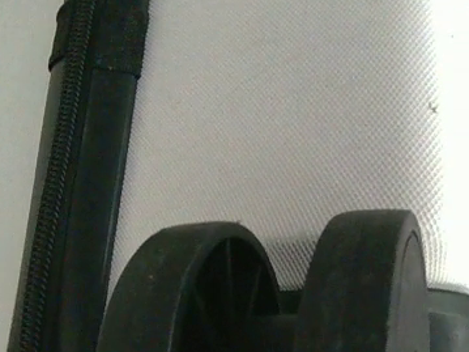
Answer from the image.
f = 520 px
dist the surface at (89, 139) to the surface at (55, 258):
36 mm
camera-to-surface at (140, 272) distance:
74 mm
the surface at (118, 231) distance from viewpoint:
148 mm
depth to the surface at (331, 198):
121 mm
